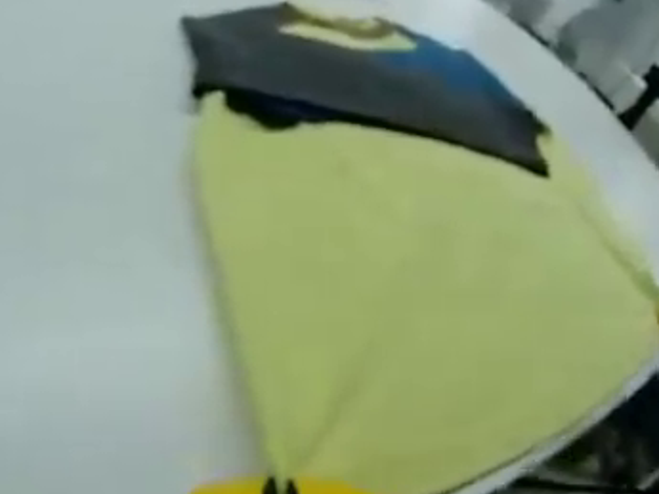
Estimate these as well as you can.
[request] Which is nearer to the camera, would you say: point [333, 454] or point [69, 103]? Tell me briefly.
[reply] point [333, 454]
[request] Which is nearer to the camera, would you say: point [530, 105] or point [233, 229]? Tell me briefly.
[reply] point [233, 229]
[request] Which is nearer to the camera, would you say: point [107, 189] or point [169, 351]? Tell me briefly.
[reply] point [169, 351]
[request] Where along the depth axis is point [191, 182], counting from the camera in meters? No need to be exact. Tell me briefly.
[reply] Estimated at 0.20 m.
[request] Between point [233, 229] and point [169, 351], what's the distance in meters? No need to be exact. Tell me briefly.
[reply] approx 0.06 m
